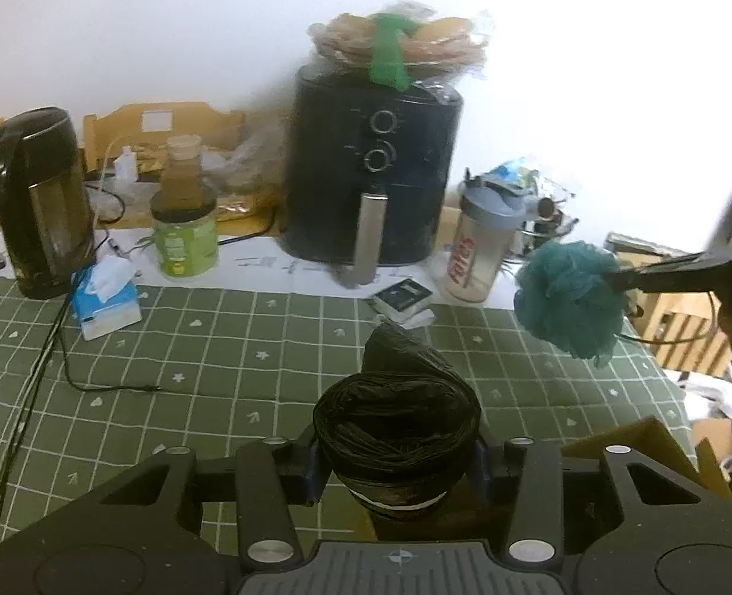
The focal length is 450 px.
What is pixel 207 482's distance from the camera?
8.3 cm

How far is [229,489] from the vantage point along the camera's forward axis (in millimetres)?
85

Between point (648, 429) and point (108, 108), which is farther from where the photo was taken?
point (108, 108)

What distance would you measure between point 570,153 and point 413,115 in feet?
1.840

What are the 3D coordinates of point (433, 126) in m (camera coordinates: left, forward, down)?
(-0.084, 0.537, -0.221)

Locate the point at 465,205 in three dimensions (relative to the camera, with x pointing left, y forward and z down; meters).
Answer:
(-0.124, 0.541, -0.116)

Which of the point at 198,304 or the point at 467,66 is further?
the point at 198,304

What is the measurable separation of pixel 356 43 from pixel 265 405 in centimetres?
41.0

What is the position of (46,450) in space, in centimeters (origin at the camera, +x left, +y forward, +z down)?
(33.8, 35.2, 15.2)

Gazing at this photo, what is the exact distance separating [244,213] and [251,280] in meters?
0.174

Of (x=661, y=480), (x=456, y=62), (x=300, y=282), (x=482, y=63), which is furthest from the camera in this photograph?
(x=300, y=282)

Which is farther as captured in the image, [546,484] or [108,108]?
[108,108]

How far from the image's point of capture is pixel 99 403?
0.410 meters

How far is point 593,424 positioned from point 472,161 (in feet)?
2.080

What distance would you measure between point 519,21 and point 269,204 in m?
0.610

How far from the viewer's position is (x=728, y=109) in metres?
0.767

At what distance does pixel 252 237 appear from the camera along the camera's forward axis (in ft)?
2.276

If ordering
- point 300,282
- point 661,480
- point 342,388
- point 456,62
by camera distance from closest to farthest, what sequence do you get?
point 661,480 → point 342,388 → point 456,62 → point 300,282

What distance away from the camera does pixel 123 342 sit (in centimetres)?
48.4

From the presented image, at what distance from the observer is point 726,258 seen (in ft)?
0.808

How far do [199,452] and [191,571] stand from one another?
1.263 ft

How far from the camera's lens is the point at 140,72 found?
0.765 meters

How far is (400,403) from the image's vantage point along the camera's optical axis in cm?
11.5
